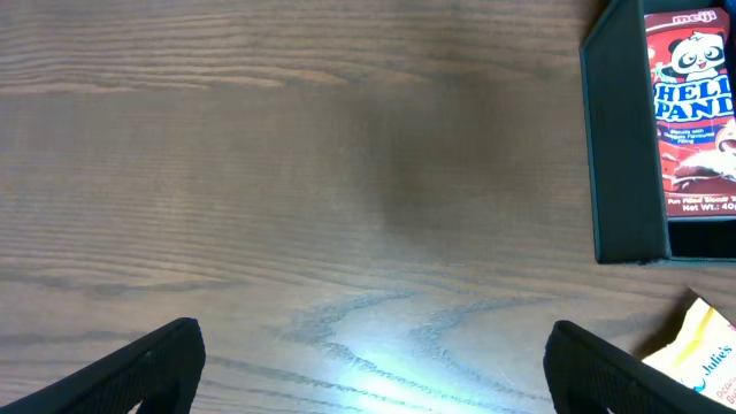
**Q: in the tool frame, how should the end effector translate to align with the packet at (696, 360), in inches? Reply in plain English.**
You'd go 8.6 in to the right and 5.1 in down.

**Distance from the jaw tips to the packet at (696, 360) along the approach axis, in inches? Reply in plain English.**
Close to 4.2 in.

